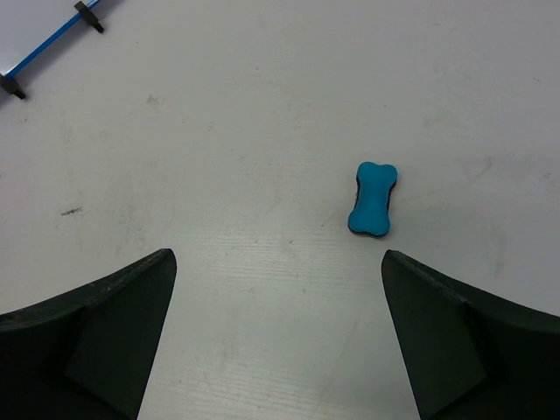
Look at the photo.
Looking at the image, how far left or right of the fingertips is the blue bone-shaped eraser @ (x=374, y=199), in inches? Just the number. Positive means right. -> 3.7
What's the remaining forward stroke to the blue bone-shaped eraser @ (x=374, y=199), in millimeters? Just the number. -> 134
